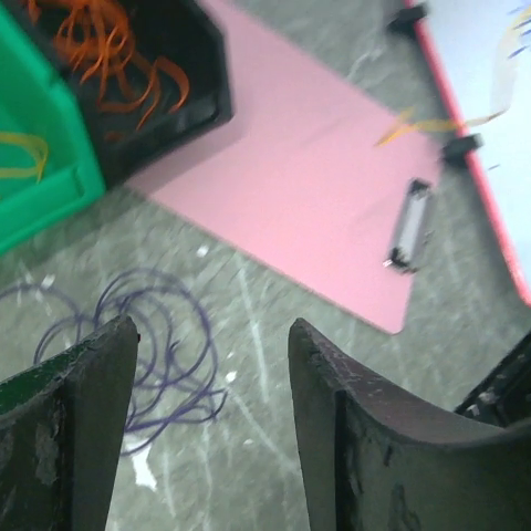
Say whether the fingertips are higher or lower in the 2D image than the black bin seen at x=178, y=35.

lower

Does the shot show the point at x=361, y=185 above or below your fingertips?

above

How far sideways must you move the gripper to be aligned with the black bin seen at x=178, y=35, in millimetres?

35 to the left

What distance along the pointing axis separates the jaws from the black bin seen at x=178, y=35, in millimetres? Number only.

268

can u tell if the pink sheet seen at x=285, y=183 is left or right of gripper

right

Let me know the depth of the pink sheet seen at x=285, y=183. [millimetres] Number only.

406

